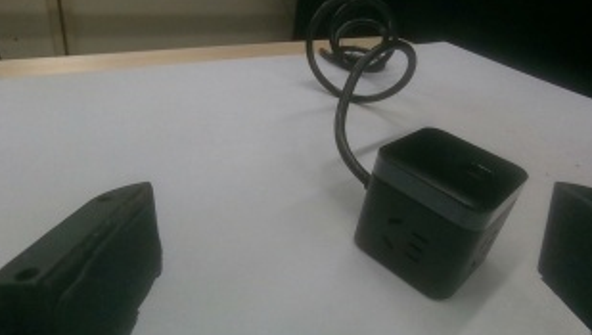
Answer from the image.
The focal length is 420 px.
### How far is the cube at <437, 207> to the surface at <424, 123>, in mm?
~212 millimeters.

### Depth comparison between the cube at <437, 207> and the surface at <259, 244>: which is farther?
The surface at <259, 244>.

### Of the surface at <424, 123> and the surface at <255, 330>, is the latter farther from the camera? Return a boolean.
False

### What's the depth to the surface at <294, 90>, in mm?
~396 millimeters.

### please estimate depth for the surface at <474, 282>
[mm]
~213 millimeters.

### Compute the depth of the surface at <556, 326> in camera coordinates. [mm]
~196 millimeters.

